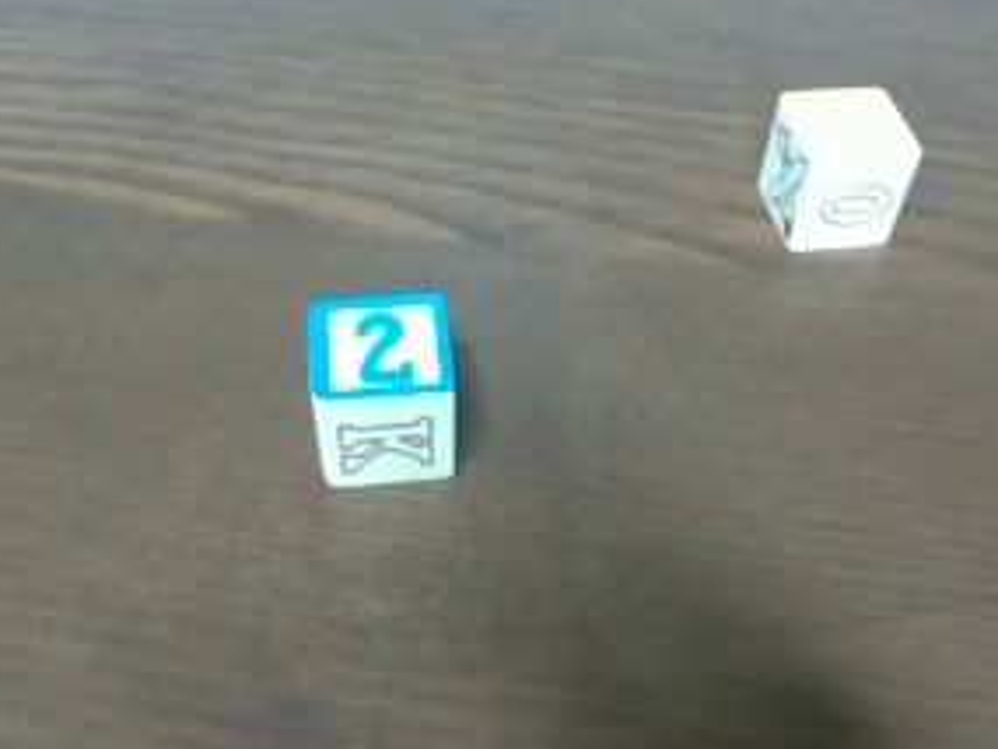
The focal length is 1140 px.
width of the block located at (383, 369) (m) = 0.029
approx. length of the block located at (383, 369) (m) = 0.040
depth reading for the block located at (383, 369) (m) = 0.236
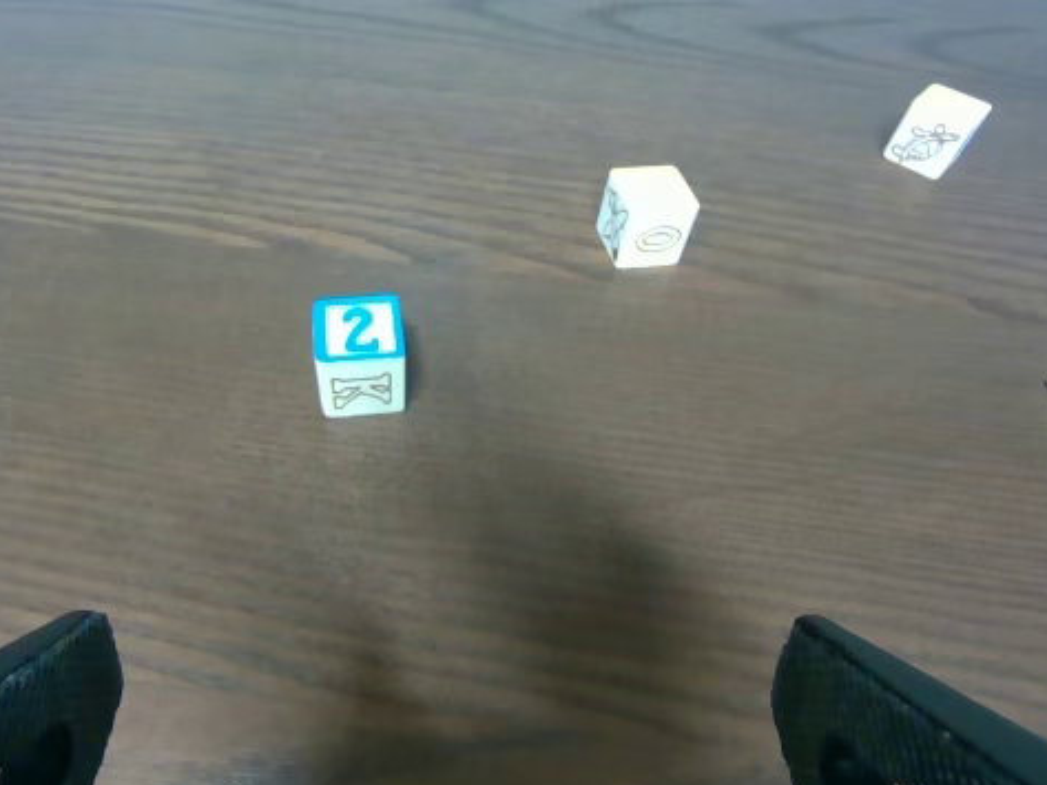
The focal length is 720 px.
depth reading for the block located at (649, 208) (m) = 0.290
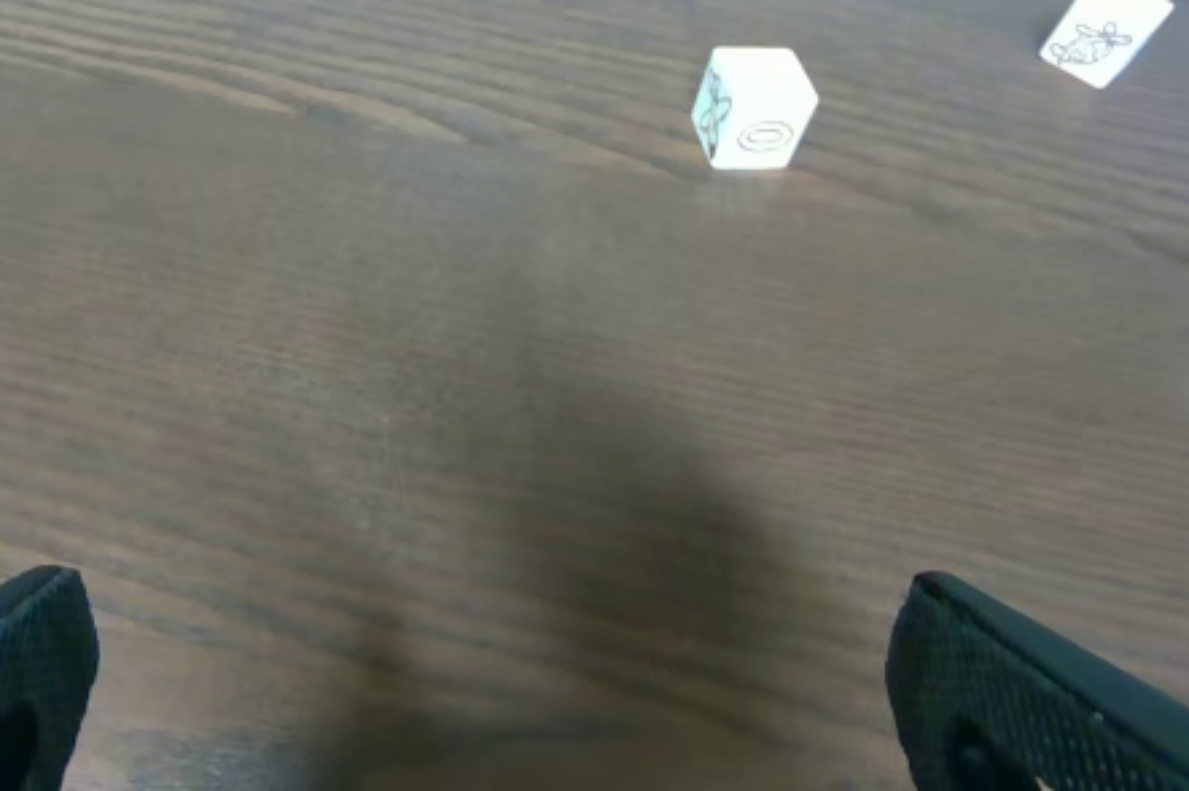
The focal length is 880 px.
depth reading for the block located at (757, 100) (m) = 0.292
